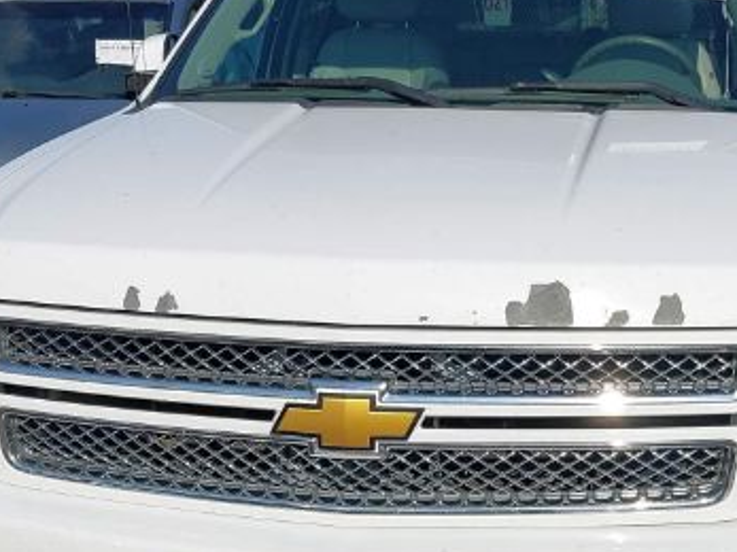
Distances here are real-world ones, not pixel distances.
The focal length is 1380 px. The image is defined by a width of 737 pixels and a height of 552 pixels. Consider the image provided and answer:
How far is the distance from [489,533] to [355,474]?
0.89 feet

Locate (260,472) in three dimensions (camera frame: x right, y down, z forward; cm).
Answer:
(-20, 37, 259)

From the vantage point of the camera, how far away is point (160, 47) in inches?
185

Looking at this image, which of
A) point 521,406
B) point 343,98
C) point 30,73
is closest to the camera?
point 521,406

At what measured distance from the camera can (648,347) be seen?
2396mm

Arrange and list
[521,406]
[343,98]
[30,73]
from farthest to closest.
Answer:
[30,73] → [343,98] → [521,406]

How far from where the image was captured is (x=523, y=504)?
2.49m

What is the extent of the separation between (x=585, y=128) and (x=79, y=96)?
15.1 feet

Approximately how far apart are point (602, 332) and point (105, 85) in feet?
18.4

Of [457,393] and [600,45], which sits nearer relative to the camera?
[457,393]

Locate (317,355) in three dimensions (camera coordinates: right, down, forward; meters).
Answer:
(-0.09, 0.14, 2.51)

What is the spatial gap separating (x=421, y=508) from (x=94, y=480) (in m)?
0.66

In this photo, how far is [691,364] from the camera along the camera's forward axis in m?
2.43

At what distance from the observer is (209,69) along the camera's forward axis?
416 centimetres

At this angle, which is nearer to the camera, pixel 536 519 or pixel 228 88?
pixel 536 519

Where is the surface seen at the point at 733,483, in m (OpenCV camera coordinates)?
(0.66, 0.37, 2.46)

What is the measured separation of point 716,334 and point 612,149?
826 millimetres

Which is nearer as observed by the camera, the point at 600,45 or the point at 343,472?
the point at 343,472

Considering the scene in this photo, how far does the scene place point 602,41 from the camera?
3.97 metres

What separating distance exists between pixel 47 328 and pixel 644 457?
1.15 m

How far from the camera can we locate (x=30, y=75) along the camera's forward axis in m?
7.77

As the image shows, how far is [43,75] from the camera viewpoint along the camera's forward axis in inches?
306

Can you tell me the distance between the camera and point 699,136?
3.27 metres
